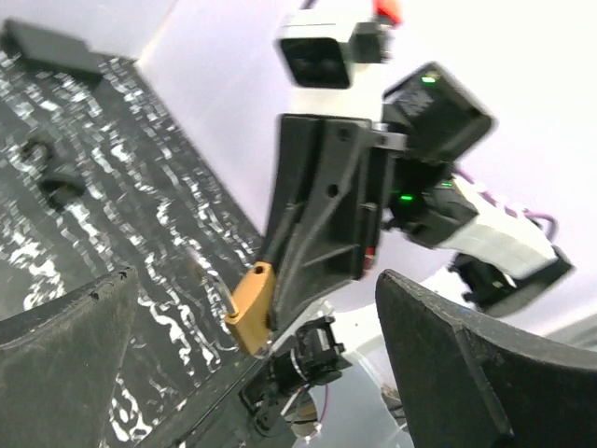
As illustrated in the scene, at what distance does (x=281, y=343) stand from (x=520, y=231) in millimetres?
444

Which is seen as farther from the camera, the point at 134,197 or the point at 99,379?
the point at 134,197

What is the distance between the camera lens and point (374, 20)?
0.227 meters

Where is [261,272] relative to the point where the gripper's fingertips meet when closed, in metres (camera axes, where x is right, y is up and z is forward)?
(-0.003, -0.005, 0.056)

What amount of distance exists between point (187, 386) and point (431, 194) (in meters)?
0.409

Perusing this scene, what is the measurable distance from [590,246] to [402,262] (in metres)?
0.310

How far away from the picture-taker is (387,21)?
23.6cm

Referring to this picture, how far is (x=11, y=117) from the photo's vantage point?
22.92 inches

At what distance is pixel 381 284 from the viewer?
0.482 ft

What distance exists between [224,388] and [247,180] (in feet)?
1.607

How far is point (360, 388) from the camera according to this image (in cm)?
84.7

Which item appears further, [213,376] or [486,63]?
[486,63]

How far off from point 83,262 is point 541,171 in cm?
74.7

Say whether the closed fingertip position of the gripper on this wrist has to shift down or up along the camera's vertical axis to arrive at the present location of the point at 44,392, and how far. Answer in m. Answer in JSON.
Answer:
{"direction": "down", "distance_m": 0.017}

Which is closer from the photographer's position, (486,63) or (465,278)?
(465,278)

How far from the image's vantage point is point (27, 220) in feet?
1.648

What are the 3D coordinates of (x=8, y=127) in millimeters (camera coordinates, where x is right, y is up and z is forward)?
(-437, 146, 567)

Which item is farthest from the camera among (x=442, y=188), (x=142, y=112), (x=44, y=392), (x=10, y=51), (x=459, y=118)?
(x=142, y=112)

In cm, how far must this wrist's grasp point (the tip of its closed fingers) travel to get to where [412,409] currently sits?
6.7

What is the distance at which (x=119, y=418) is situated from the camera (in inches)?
17.58

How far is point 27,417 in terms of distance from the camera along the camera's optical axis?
7.4 cm

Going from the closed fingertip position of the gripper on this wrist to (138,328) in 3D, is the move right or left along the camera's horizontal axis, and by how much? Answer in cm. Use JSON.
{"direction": "left", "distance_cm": 20.5}

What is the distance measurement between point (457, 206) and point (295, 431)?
46.7cm

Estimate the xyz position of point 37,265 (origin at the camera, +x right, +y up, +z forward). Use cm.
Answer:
(-32.9, -5.2, 47.7)

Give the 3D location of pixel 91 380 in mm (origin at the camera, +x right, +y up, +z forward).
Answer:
(-56, -42, 104)

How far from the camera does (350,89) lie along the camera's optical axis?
0.814 ft

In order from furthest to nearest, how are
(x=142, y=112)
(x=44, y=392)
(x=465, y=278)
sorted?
(x=142, y=112) → (x=465, y=278) → (x=44, y=392)
